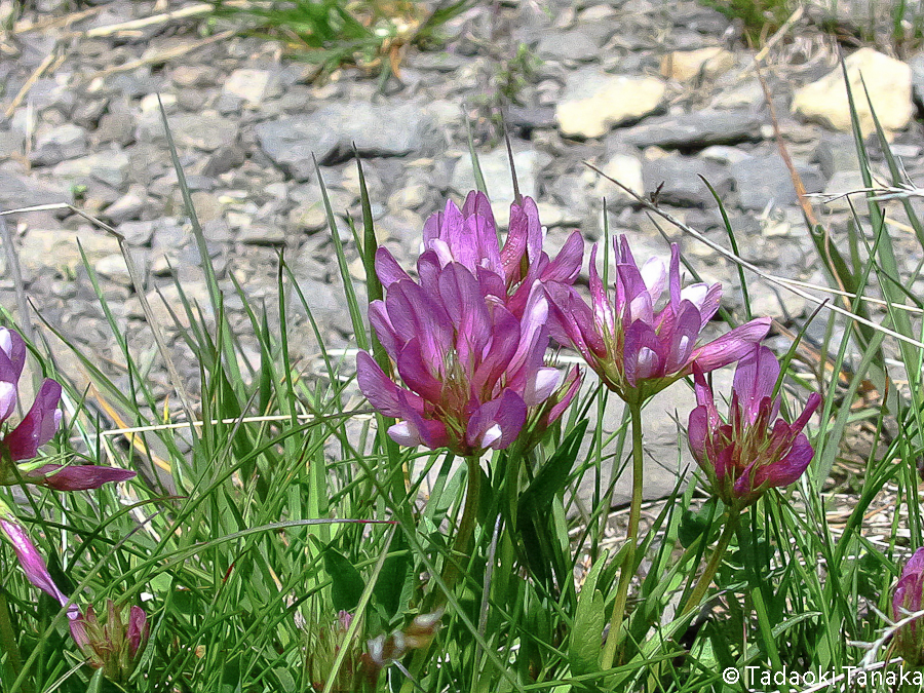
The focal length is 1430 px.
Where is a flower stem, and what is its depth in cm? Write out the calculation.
Location: (629, 540)
Edges: (609, 667), (640, 400)
Apparent span = sqrt((640 - 609)^2 + (667 - 400)^2) = 269 px
Physical span: about 4.0 cm
Depth = focal length * physical span / apparent span = 1430 * 4.0 / 269 = 21.3 cm
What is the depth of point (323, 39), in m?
0.649
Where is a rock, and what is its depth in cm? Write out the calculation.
Location: (343, 133)
Edges: (261, 146), (433, 125)
Apparent span = sqrt((433 - 261)^2 + (146 - 125)^2) = 173 px
Physical span: about 6.9 cm
Depth = focal length * physical span / apparent span = 1430 * 6.9 / 173 = 57.0 cm
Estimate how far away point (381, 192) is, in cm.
53.4
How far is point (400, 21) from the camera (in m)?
0.673
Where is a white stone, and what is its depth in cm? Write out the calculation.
Location: (878, 85)
Edges: (793, 105), (911, 85)
Apparent span = sqrt((911 - 793)^2 + (105 - 85)^2) = 120 px
Physical span: about 4.6 cm
Depth = focal length * physical span / apparent span = 1430 * 4.6 / 120 = 54.8 cm
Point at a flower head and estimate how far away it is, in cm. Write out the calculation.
Location: (467, 335)
Edges: (453, 450), (486, 197)
Apparent span = sqrt((486 - 453)^2 + (450 - 197)^2) = 255 px
Physical span: about 3.4 cm
Depth = focal length * physical span / apparent span = 1430 * 3.4 / 255 = 19.1 cm
